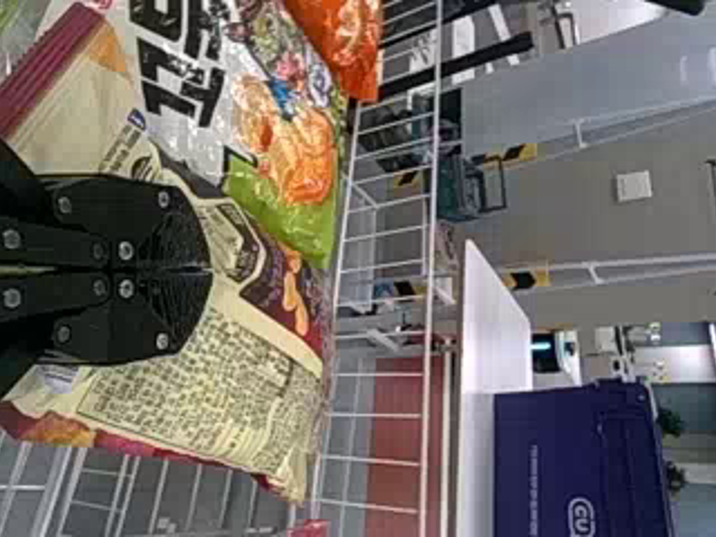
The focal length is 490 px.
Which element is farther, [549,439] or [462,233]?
[462,233]

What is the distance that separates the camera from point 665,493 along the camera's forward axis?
870mm

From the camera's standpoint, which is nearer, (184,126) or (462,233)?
(184,126)

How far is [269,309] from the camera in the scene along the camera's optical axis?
0.282 m

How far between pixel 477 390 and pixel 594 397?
0.239 m

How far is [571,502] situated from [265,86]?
0.989 m

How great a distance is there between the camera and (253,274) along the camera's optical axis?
0.895 feet

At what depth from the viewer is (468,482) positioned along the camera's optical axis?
0.944 meters

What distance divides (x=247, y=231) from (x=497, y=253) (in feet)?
6.679

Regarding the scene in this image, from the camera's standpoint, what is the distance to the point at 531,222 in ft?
7.029

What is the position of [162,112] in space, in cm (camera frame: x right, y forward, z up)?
(-9.7, 24.2, 7.7)

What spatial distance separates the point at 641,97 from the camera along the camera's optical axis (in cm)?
201.6

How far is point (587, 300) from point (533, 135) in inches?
32.05

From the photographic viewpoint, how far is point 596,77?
2.174 meters

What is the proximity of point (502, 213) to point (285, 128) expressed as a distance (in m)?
2.066

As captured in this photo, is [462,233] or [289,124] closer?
[289,124]

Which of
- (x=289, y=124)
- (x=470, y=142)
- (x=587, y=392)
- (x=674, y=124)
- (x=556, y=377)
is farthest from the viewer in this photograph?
(x=556, y=377)

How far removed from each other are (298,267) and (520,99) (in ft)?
7.773

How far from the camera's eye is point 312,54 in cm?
34.6

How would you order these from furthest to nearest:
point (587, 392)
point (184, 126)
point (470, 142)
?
point (470, 142) → point (587, 392) → point (184, 126)

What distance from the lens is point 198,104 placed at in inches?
10.23

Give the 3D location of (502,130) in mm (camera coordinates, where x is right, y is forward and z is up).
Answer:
(708, 2351, 674)

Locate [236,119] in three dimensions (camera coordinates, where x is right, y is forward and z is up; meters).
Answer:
(-0.069, 0.279, 0.085)
